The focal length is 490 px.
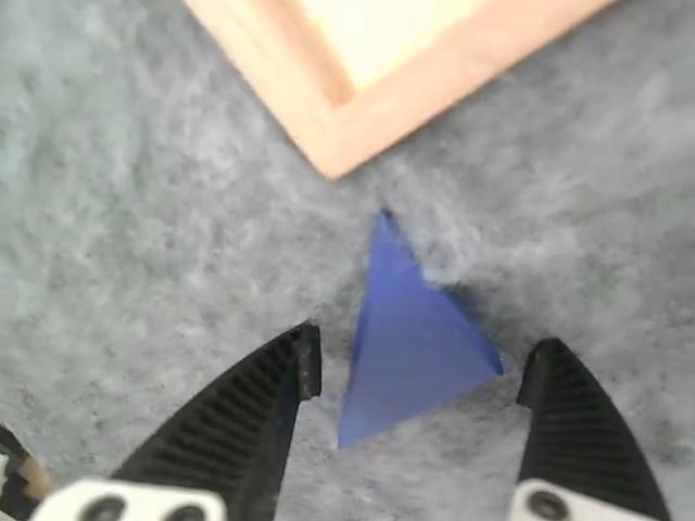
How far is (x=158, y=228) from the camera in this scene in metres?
0.111

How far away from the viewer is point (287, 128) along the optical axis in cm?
8.6

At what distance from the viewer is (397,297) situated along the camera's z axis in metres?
0.104

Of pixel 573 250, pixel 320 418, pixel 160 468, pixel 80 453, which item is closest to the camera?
pixel 160 468

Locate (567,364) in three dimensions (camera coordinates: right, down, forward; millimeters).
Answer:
(45, 22, 105)

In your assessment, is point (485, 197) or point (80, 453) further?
point (80, 453)

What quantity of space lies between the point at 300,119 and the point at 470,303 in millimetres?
55

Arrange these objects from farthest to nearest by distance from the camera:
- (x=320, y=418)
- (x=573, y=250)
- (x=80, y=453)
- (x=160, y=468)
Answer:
(x=80, y=453) → (x=320, y=418) → (x=573, y=250) → (x=160, y=468)

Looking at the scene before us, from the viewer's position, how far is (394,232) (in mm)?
101

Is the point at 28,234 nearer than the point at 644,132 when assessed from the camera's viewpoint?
No

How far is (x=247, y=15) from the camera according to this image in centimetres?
7.8

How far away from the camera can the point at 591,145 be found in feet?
0.293

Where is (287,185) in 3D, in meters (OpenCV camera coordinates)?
(-0.014, -0.015, 0.099)

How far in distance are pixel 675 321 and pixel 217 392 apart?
9.7cm

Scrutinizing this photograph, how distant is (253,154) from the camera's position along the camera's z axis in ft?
0.326

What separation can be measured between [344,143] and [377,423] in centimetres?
7.3

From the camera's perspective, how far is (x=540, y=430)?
0.089 m

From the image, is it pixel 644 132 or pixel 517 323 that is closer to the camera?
pixel 644 132

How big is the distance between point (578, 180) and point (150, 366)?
0.116 metres

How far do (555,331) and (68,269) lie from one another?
11.7cm

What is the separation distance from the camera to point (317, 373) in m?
0.119

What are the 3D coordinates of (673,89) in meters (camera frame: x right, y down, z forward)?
(0.053, -0.029, 0.082)
